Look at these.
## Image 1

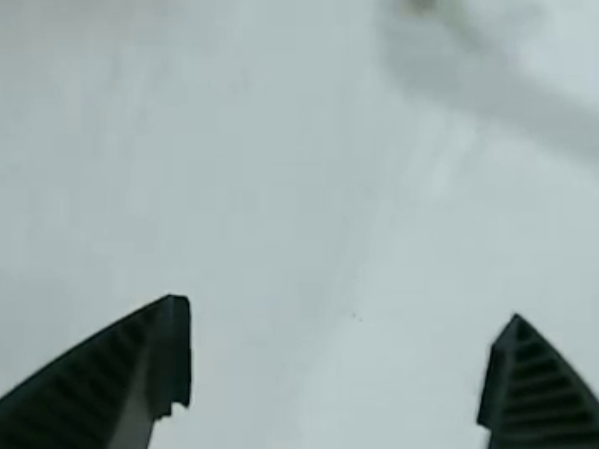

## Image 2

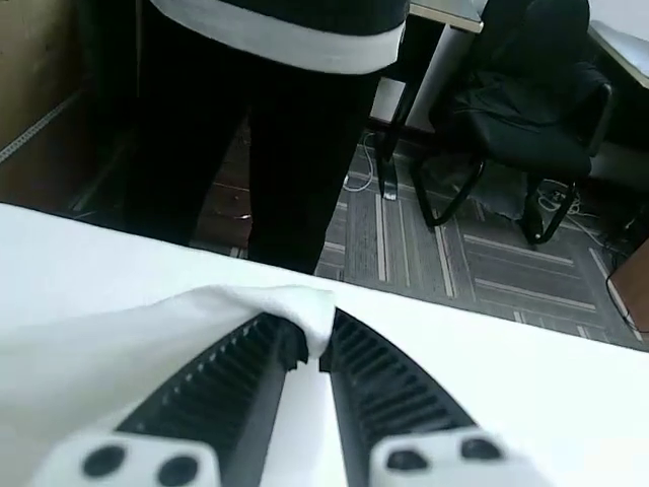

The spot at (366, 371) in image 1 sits 23.9 centimetres from the camera.
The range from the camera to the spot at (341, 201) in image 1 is 22.7 centimetres.
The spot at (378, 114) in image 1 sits 22.4 centimetres from the camera.
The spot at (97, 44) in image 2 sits 156.6 centimetres from the camera.
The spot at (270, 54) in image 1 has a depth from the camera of 21.5 centimetres.
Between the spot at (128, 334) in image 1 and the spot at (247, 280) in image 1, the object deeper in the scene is the spot at (247, 280) in image 1.
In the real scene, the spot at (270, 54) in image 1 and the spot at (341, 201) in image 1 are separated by 4.8 centimetres, point to point.
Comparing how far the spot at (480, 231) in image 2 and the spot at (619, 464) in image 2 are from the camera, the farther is the spot at (480, 231) in image 2.
